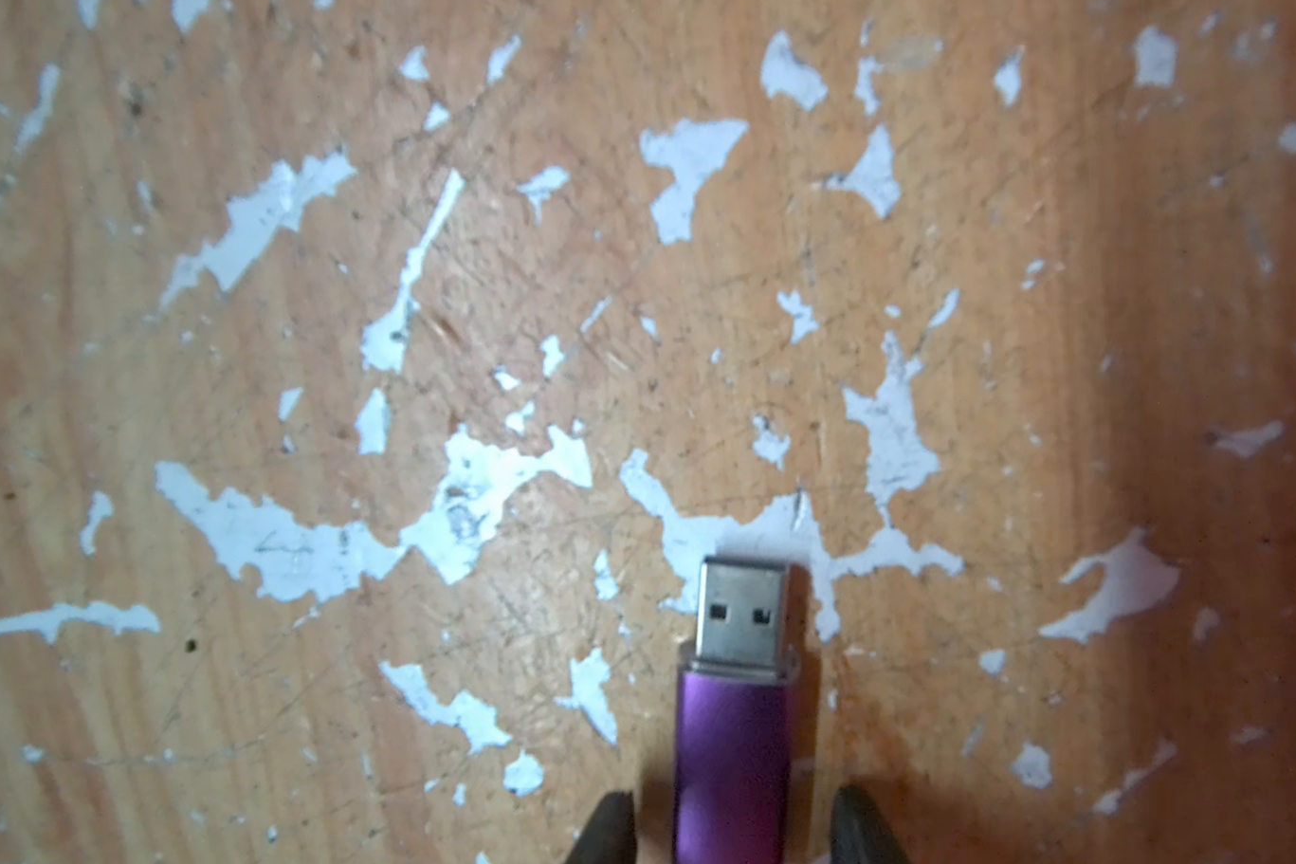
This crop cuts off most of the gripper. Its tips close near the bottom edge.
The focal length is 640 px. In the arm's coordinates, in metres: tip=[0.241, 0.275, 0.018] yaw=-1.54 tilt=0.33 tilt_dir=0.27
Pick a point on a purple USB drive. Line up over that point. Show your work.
Purple USB drive: at (739, 665)
Where the gripper would land: (740, 828)
Offset right in the picture ≈ -0.001 m
Offset up in the picture ≈ 0.024 m
Picture right, in the arm's axes = (cos(yaw), sin(yaw)) = (cos(-1.54), sin(-1.54)) = (0.031, -1.000)
Picture up, in the arm's axes = (-sin(yaw), cos(yaw)) = (1.000, 0.031)
Move = offset right × picture right + offset up × picture up = -0.001 × (0.031, -1.000) + 0.024 × (1.000, 0.031) = (0.024, 0.002) m
Target = tip + move = (0.241, 0.275) + (0.024, 0.002) = (0.265, 0.277) m
Length of the move = √(0.024² + 0.002²) = 0.024 m
Lined up to begin with (within 0.02 m)? 0.024 ≥ 0.02, so no
